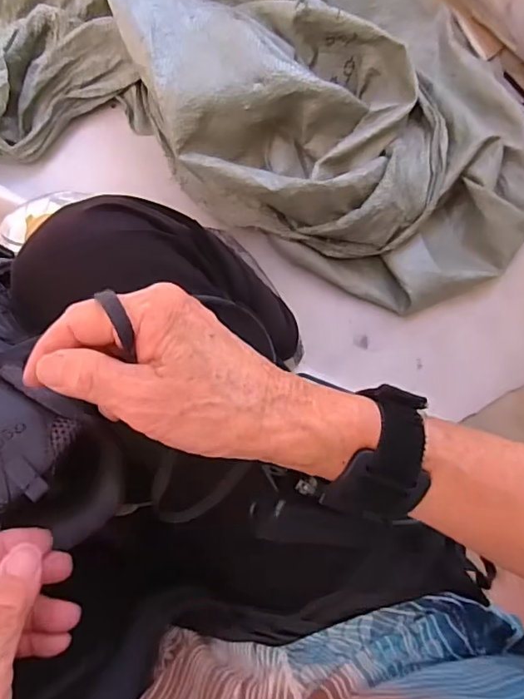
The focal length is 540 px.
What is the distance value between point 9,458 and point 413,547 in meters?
0.234

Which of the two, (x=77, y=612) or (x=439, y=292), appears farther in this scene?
(x=439, y=292)

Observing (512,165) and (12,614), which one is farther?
(512,165)

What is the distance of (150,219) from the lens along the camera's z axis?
12.91 inches

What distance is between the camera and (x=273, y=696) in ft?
0.960

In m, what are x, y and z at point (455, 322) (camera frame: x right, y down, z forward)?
(0.275, -0.039, 0.809)

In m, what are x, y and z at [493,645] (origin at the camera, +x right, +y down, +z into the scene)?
(0.133, 0.173, 0.331)

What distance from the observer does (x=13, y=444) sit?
10.18 inches

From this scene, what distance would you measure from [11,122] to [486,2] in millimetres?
692

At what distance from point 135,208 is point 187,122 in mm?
349

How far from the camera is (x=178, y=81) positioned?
614mm

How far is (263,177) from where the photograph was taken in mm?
646

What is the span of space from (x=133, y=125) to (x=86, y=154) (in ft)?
0.259

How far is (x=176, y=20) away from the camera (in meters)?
0.636

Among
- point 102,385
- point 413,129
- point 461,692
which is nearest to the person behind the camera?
point 102,385

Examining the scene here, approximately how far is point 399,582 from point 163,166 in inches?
24.07

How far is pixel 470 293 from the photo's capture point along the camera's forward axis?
0.818m

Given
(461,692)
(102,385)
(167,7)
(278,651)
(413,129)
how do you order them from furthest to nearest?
(413,129), (167,7), (278,651), (461,692), (102,385)

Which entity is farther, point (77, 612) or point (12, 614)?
point (77, 612)

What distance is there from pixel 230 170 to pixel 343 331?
26.6 cm

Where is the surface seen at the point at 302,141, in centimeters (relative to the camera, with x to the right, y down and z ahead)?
(5.0, -27.1, 70.5)

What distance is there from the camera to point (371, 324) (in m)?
0.779

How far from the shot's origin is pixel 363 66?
767 millimetres
